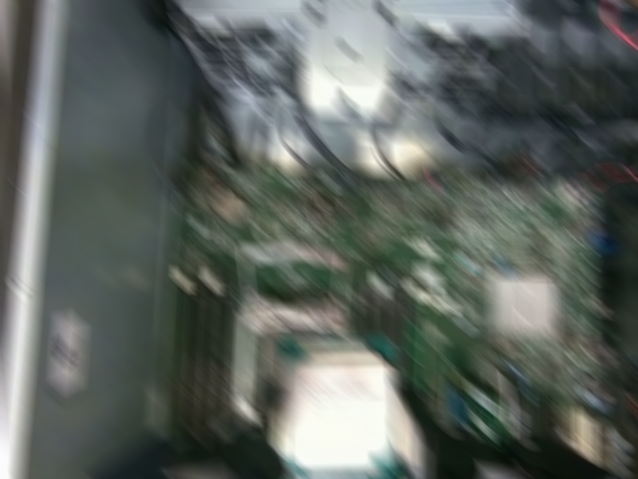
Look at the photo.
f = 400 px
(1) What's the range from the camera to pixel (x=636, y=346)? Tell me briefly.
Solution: Measured from the camera, pixel (x=636, y=346) is 9.6 inches away.
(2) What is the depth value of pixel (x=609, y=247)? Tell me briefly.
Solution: The camera's distance to pixel (x=609, y=247) comes out to 10.7 inches.
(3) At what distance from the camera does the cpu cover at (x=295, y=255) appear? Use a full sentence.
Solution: Seen from the camera, the cpu cover at (x=295, y=255) lies at a depth of 11.3 inches.
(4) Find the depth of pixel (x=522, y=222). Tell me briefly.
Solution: The distance between the lens and pixel (x=522, y=222) is 11.2 inches.
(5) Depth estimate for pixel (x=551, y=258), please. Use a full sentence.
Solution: By my estimate, pixel (x=551, y=258) is 11.1 inches from the camera.
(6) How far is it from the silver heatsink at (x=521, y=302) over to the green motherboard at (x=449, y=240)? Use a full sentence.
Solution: Measured point to point, the silver heatsink at (x=521, y=302) and the green motherboard at (x=449, y=240) are 2.5 inches apart.
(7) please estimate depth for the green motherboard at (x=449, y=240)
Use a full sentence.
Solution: The z-distance from the camera to the green motherboard at (x=449, y=240) is 11.2 inches.
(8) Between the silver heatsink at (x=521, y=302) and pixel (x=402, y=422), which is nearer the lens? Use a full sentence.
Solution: Measured from the camera, the closer of pixel (x=402, y=422) and the silver heatsink at (x=521, y=302) is pixel (x=402, y=422).
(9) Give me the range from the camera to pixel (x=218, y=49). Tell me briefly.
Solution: In camera coordinates, pixel (x=218, y=49) has a depth of 9.8 inches.
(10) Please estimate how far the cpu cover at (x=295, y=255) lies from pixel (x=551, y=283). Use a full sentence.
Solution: The vector from the cpu cover at (x=295, y=255) to pixel (x=551, y=283) has a length of 7.1 inches.
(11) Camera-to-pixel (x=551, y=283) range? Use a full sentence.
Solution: From the viewpoint of this photo, pixel (x=551, y=283) is 10.7 inches away.
